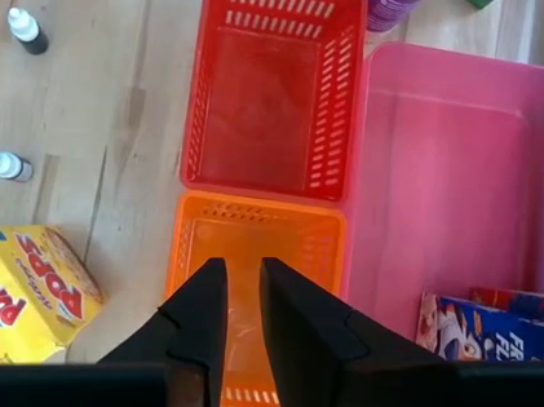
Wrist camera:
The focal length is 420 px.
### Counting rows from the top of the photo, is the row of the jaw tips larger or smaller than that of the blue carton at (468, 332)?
Smaller.

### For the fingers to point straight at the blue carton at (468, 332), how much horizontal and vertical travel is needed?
Right: 160 mm, down: 120 mm.

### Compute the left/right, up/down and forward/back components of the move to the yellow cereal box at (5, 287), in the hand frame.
Left: 108 mm, down: 47 mm, forward: 75 mm.

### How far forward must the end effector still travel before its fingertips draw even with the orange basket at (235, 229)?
207 mm.

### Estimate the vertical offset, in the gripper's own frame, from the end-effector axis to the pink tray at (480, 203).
Down: 62 mm.

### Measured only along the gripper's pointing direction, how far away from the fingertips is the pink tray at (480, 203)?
233 mm.

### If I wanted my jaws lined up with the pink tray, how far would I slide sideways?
Right: 211 mm.

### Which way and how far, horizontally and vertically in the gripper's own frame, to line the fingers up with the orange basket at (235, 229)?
Right: 6 mm, down: 74 mm.

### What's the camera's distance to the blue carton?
280 mm.

